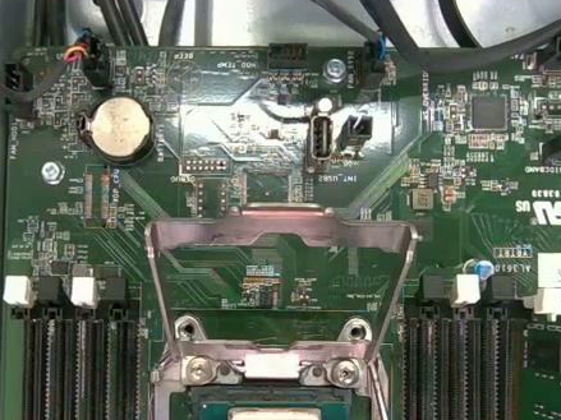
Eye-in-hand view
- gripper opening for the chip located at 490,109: 1 cm
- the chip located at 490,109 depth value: 17 cm
